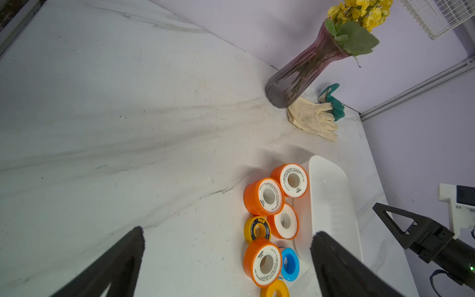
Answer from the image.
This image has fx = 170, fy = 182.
**Along the camera axes (x right, y down, z forward), how far is the sealing tape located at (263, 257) from the camera in each direction? Give signed values in centimeters.**
[5.3, 18.9, 30.3]

**Roughly where is the vase relative to the camera, in centimeters? Use x right, y down, z forward for the axes and give x, y, z.**
[15.1, -16.3, 46.5]

